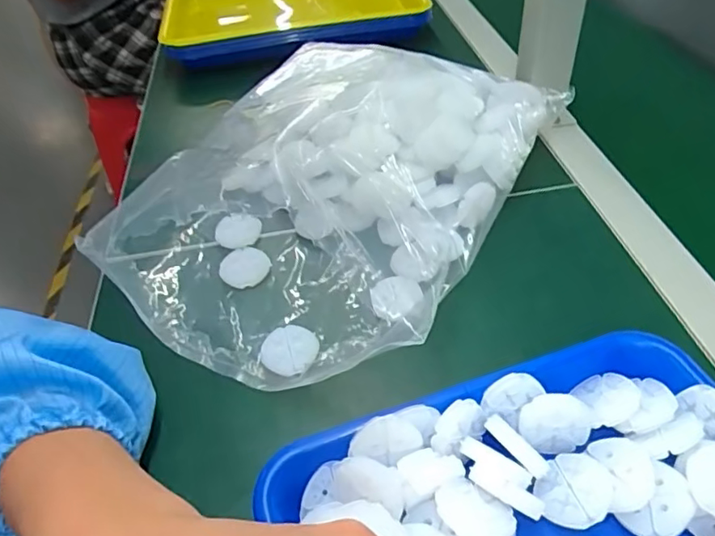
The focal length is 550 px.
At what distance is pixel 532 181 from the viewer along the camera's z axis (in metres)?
0.46

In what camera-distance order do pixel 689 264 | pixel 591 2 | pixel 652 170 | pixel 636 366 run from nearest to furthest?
pixel 636 366 → pixel 591 2 → pixel 689 264 → pixel 652 170

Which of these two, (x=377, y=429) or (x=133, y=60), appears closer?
(x=377, y=429)

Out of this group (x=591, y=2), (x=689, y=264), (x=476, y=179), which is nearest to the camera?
(x=476, y=179)

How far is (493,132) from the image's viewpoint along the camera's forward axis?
0.46 meters

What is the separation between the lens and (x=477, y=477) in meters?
0.27

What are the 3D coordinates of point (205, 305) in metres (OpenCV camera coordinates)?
(-0.112, 0.028, 0.405)

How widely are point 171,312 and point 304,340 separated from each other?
105 mm

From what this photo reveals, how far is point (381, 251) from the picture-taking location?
42.2 centimetres

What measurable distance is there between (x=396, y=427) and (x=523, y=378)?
7.4 cm

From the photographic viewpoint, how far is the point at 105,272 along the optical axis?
1.310 feet

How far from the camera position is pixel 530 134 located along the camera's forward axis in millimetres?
469

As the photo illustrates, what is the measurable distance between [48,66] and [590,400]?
2.38 meters

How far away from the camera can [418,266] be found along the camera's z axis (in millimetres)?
397

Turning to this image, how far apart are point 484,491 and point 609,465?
2.52 inches

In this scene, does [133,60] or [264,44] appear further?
[133,60]

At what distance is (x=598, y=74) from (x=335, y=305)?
365 millimetres

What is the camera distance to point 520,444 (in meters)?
0.28

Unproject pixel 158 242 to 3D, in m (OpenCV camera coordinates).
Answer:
(-0.165, -0.021, 0.457)

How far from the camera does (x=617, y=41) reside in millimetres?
518

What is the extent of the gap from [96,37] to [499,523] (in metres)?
1.28

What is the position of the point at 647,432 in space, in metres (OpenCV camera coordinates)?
(0.147, 0.083, 0.280)
